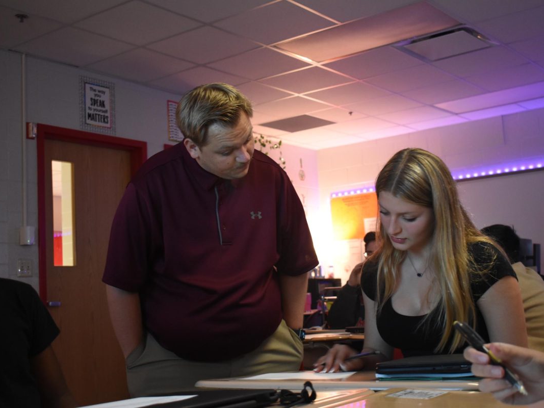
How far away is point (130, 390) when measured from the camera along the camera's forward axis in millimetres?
1993

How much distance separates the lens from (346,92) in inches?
256

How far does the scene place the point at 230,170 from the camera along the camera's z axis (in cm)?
202

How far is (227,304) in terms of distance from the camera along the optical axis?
1.94 metres

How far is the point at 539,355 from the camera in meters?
1.07

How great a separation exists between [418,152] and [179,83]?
14.0 feet

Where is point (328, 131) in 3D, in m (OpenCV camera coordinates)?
(0.68, -0.88, 8.07)

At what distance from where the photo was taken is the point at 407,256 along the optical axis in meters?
2.16

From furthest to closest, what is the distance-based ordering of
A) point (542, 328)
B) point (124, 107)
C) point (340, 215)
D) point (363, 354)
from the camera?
1. point (340, 215)
2. point (124, 107)
3. point (542, 328)
4. point (363, 354)

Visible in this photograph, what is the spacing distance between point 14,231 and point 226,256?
3314mm

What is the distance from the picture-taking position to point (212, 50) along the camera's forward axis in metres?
5.20

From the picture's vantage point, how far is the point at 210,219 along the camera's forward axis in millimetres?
2046

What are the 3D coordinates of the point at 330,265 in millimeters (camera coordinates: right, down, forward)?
(780, 818, 8902)

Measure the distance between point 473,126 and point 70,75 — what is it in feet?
15.7

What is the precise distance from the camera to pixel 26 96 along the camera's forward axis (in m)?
5.03

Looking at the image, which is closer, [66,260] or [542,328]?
[542,328]

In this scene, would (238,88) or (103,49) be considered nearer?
(103,49)

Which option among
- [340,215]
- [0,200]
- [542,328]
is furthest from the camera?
[340,215]

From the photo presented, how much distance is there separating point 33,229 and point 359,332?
2482 mm

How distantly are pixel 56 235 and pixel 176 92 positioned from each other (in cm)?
182

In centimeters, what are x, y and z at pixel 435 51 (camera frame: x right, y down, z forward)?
(135, -126, 553)

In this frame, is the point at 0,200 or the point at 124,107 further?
the point at 124,107

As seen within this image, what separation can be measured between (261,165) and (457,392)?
110 centimetres
